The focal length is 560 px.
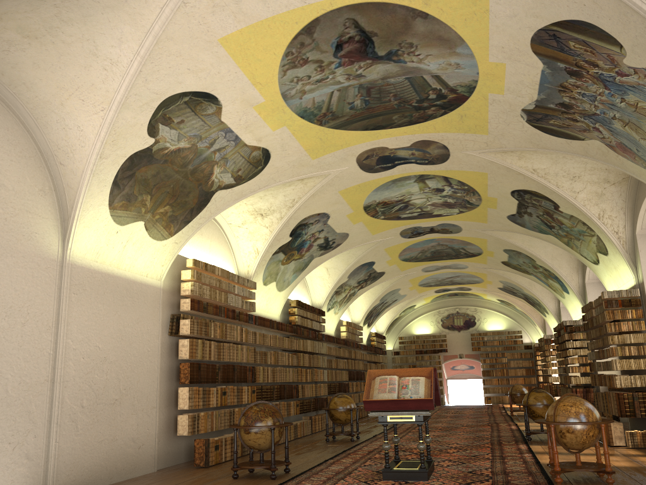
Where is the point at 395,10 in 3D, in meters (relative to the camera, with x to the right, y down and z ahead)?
(1.15, -3.85, 8.86)

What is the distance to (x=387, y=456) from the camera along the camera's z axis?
1007cm

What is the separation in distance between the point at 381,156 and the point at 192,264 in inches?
219

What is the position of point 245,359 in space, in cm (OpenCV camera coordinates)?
(-220, 299, 1590)

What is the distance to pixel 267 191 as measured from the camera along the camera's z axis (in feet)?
50.3

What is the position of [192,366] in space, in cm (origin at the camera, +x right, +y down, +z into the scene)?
(-302, 261, 1292)

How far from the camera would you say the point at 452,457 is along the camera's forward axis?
1262 cm

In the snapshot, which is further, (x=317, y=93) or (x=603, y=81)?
(x=317, y=93)

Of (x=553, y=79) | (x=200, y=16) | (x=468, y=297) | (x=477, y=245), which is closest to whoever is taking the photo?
(x=200, y=16)

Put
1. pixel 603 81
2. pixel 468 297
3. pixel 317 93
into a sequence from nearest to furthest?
pixel 603 81, pixel 317 93, pixel 468 297

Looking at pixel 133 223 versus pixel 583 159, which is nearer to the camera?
pixel 133 223

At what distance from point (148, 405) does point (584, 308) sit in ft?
42.4

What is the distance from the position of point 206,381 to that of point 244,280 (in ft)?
12.0

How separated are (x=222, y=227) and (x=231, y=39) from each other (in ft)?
26.9

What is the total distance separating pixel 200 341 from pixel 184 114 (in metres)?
5.60

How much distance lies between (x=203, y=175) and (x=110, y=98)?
10.9 feet

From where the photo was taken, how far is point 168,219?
12.4m

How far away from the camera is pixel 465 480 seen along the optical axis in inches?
381

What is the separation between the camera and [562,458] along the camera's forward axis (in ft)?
39.5

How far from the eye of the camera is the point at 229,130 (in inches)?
451

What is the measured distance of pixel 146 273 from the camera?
12458 millimetres

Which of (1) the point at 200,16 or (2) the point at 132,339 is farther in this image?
(2) the point at 132,339

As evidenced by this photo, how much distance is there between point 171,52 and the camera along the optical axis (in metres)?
8.91
